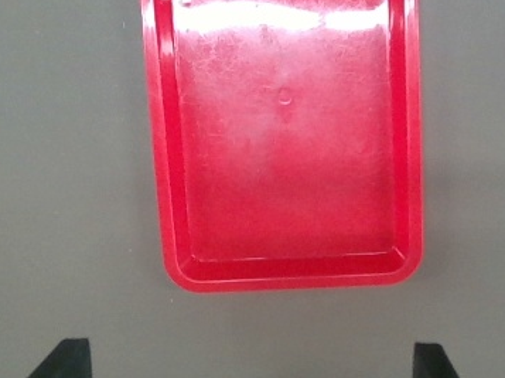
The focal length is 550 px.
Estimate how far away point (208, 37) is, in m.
0.555
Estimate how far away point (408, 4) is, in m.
0.517
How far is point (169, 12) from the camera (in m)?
0.548
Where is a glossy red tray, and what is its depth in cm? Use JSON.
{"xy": [282, 54], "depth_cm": 55.5}
